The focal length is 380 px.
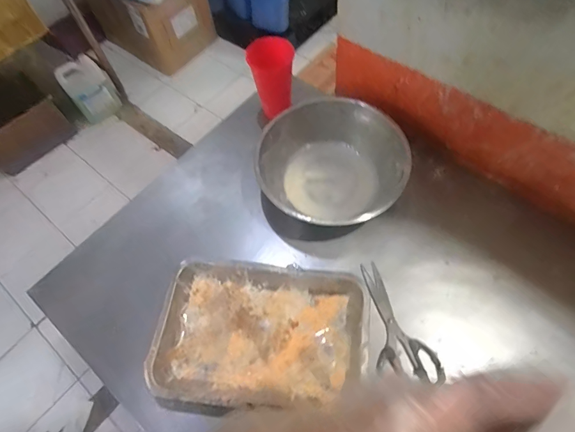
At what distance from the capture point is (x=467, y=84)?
57.3cm

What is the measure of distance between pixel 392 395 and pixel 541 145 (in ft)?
1.756

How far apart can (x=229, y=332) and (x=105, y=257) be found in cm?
27.7

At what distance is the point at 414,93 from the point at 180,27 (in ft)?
6.057

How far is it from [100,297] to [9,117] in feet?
5.067

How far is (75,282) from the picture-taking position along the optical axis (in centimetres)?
66.4

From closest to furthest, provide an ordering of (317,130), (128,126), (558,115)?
(558,115)
(317,130)
(128,126)

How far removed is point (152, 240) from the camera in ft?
2.256

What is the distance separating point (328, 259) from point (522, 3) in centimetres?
42.6

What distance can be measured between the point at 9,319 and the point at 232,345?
1434 millimetres

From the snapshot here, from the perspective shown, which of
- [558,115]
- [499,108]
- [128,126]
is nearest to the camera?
[558,115]

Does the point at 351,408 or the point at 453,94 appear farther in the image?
the point at 453,94

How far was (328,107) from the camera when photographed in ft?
2.272

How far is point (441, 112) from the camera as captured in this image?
25.27 inches

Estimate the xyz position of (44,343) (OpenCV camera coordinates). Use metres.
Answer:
(-0.966, 0.506, 1.499)

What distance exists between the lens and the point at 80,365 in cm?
148.6

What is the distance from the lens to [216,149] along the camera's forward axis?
747 mm

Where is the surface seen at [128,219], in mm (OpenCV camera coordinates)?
(-295, 6, 697)

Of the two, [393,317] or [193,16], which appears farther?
[193,16]

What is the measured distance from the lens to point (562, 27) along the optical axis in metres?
0.438

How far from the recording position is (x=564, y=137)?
0.535 metres

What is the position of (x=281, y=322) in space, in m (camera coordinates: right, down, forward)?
(-0.009, 0.163, 0.580)

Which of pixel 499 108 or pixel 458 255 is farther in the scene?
pixel 458 255
